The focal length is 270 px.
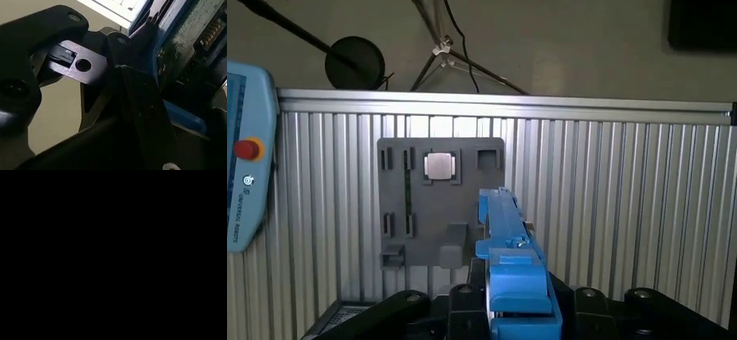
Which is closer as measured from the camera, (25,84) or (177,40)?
(25,84)

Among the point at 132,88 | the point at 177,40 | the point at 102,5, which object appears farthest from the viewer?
the point at 102,5

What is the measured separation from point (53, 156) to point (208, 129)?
0.06m

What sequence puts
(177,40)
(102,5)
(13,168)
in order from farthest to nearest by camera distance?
(102,5) > (177,40) > (13,168)

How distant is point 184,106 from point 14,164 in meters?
0.07

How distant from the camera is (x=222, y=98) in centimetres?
12.0

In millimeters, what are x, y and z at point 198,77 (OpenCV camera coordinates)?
(35, -3, 110)

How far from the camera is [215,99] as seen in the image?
117mm

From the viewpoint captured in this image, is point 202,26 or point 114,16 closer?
point 202,26

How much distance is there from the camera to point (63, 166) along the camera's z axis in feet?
0.22

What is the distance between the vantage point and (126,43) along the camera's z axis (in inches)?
4.81

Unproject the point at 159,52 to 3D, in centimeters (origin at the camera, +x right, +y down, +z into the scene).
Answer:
(2.3, -1.6, 13.3)

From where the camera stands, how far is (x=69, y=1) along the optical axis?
4.479 ft

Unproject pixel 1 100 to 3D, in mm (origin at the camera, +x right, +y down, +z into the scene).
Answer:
(-27, 3, 70)

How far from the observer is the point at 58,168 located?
67 millimetres

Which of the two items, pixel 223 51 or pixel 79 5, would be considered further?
pixel 79 5

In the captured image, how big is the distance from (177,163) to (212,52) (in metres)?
0.05

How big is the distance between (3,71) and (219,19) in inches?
3.04

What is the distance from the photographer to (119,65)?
10.4cm

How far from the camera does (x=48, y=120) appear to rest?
180.7 centimetres

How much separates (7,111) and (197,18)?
0.08m

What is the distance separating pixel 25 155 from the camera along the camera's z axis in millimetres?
71
